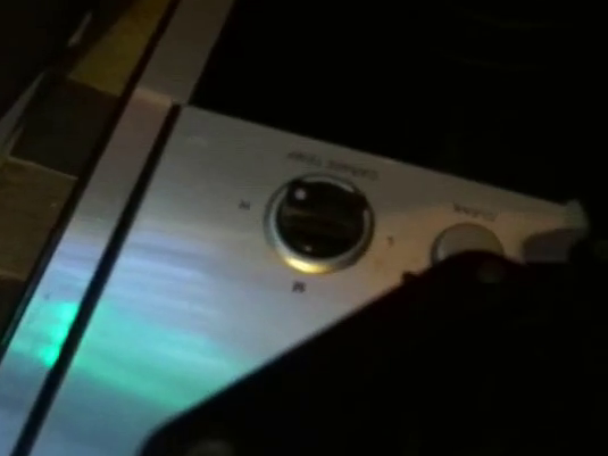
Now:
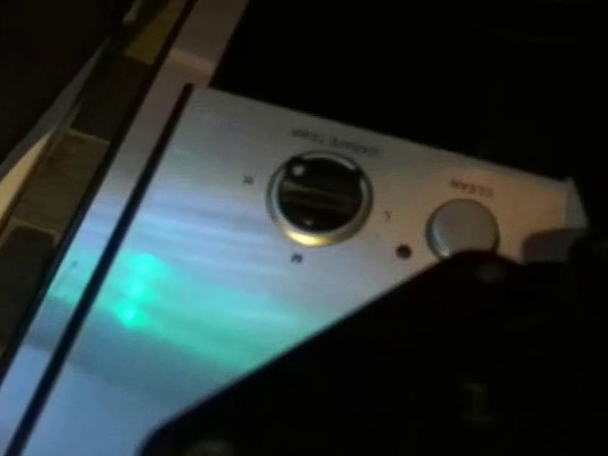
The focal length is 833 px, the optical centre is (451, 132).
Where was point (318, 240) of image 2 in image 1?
[320, 267]
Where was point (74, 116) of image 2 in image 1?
[13, 143]
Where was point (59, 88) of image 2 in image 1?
[0, 112]
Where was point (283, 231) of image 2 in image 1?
[282, 258]
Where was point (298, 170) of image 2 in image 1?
[299, 193]
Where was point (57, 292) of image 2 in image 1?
[31, 328]
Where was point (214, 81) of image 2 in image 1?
[194, 102]
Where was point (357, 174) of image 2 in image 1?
[358, 198]
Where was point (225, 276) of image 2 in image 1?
[223, 307]
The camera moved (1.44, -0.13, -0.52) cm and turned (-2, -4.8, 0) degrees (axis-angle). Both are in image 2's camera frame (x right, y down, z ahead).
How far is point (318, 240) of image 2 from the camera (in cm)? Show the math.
In image 1: (320, 267)
Lens distortion: small
Corrected for the turn = (320, 267) rotated by (2, 4.8, 0) degrees = (391, 236)
Shift in x = 391 − 318 = 73 px
Pixels from centre = 391 − 451 = -60 px
Depth = (focal length × move right − pixels from centre × move ahead) ÷ shift = (833 × 1.44 − (-60) × (-0.52)) ÷ 73 = (1199.52 − 31.2) ÷ 73 = 1168.32 ÷ 73 = 16.0 cm
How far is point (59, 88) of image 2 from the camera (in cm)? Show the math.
In image 1: (0, 112)
Lens distortion: small
Corrected for the turn = (0, 112) rotated by (2, 4.8, 0) degrees = (86, 84)
Shift in x = 86 − 59 = 27 px
Pixels from centre = 86 − 451 = -365 px
Depth = (focal length × move right − pixels from centre × move ahead) ÷ shift = (833 × 1.44 − (-365) × (-0.52)) ÷ 27 = (1199.52 − 189.8) ÷ 27 = 1009.72 ÷ 27 = 37.4 cm
